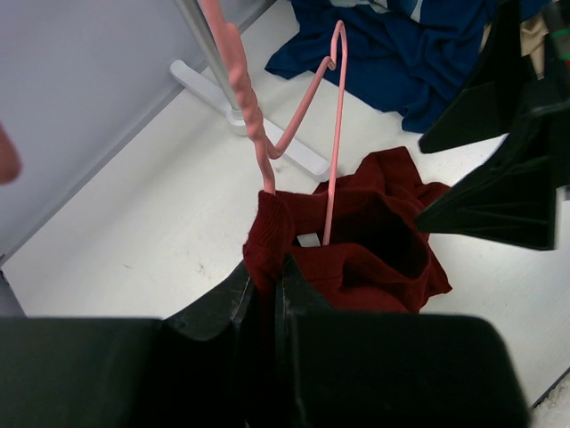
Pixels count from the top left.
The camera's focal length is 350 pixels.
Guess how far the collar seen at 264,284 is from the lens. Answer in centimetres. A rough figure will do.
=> 11 cm
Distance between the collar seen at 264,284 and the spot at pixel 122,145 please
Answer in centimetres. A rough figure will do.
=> 63 cm
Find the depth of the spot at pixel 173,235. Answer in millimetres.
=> 566 mm
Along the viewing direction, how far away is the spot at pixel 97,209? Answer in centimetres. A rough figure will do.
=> 62 cm
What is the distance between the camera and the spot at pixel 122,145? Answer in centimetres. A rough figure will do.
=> 65 cm
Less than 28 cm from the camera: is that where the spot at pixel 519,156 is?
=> yes
